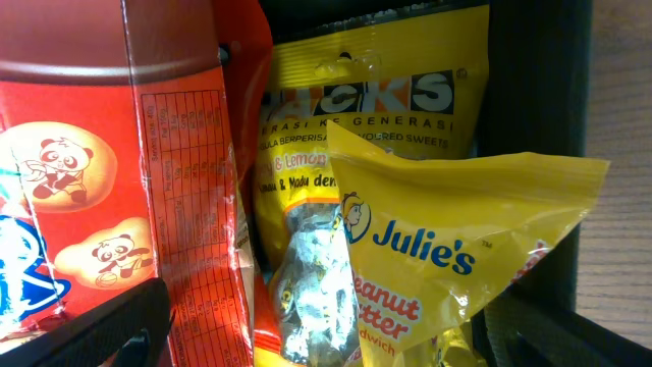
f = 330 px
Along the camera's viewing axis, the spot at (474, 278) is 6.7 cm out.
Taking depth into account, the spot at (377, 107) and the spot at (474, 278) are 7.4 cm apart.
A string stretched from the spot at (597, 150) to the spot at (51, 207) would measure 18.8 cm.
